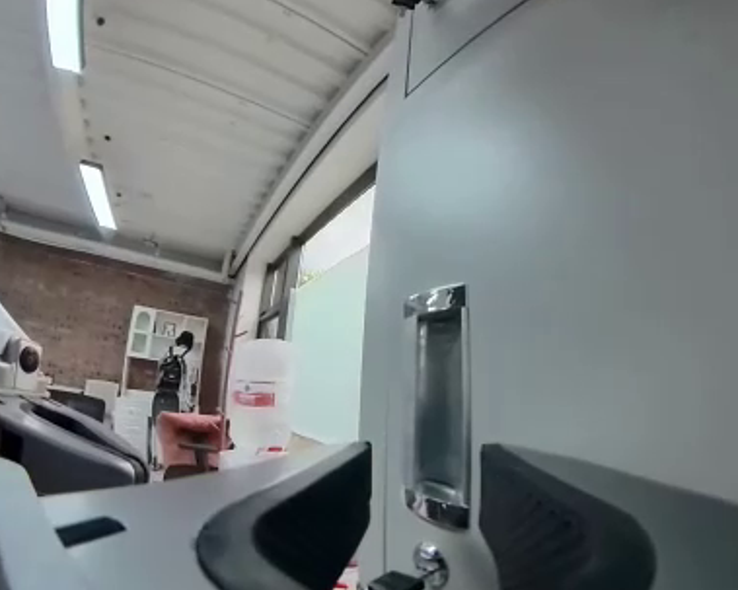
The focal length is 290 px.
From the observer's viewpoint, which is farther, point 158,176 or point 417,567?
point 158,176

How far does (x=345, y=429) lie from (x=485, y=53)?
1.81 m

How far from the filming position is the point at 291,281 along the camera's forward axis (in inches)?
114.57

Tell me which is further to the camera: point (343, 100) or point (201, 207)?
point (201, 207)

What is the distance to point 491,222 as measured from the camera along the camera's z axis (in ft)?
0.39

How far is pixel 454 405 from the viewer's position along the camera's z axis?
0.381 feet

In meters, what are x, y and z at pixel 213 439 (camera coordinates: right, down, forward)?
(-1.110, 0.983, 1.852)

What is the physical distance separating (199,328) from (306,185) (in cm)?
267.9

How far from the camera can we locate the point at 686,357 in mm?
50

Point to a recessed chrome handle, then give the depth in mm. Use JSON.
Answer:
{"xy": [437, 398], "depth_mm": 125}

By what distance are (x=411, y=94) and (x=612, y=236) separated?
202mm

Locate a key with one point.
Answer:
(392,585)

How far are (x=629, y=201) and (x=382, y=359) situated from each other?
141mm

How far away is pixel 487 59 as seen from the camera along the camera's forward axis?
0.464ft

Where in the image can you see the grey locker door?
[705, 263]

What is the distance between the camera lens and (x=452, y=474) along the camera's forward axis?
109mm

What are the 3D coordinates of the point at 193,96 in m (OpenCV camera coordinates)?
(-1.232, -1.342, 1.700)

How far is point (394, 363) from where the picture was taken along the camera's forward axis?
0.16m

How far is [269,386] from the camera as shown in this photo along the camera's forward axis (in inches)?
44.67

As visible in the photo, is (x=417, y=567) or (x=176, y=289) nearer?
(x=417, y=567)
